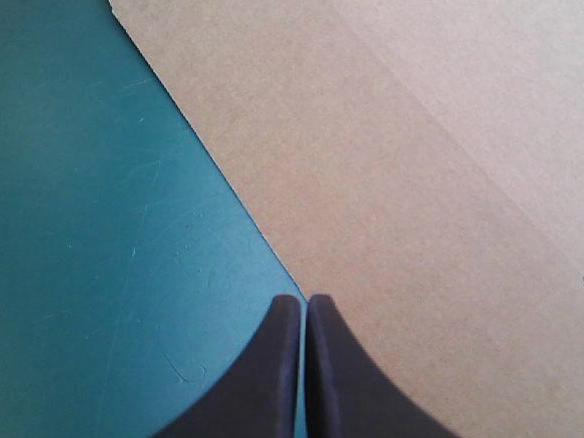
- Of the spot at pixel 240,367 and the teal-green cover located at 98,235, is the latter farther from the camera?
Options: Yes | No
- Yes
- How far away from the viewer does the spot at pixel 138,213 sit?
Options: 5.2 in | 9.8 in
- 9.8 in
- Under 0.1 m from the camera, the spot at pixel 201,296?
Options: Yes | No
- No
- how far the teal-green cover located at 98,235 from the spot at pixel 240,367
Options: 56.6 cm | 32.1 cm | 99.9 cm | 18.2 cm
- 18.2 cm
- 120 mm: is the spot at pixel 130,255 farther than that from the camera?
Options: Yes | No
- Yes
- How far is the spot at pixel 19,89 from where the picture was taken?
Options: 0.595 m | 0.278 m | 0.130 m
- 0.278 m
